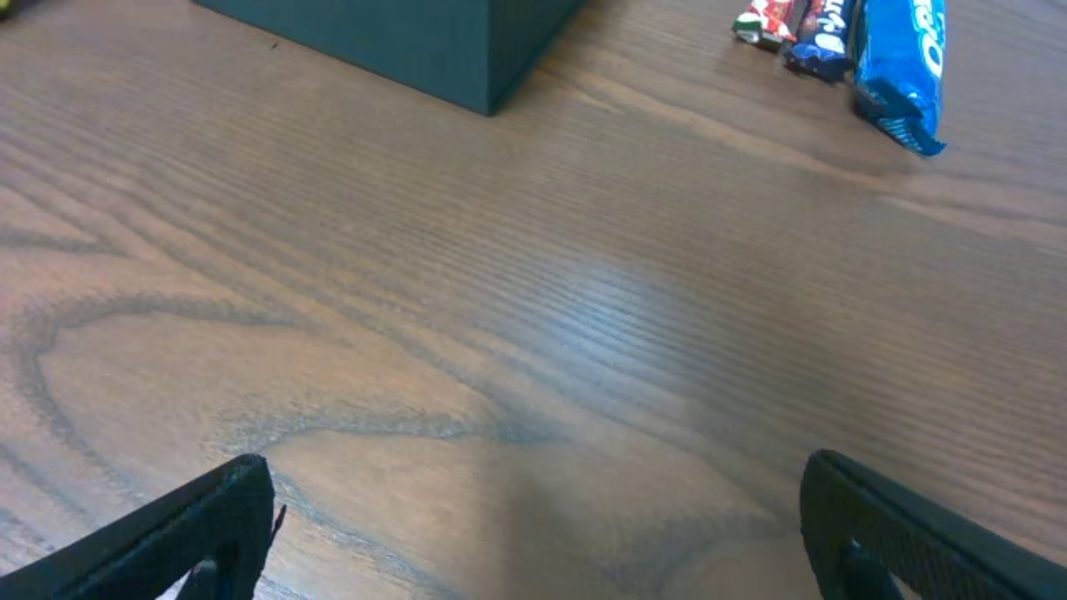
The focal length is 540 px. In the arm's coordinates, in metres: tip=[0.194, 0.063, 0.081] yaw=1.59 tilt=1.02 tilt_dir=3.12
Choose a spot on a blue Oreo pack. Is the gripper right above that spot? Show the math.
Blue Oreo pack: at (902, 24)
Where the gripper would land: (507, 566)
Error right in the image ≈ 0.204 m
Error up in the image ≈ 0.262 m
Image right, in the arm's axes = (cos(yaw), sin(yaw)) = (cos(1.59), sin(1.59)) = (-0.019, 1.000)
Image up, in the arm's axes = (-sin(yaw), cos(yaw)) = (-1.000, -0.019)
Move = error right × image right + error up × image up = 0.204 × (-0.019, 1.000) + 0.262 × (-1.000, -0.019) = (-0.266, 0.199) m
Goal = tip + move = (0.194, 0.063) + (-0.266, 0.199) = (-0.072, 0.262) m
Length of the move = √((-0.266)² + 0.199²) = 0.332 m
Lined up (within 0.02 m)? 0.332 ≥ 0.02, so no
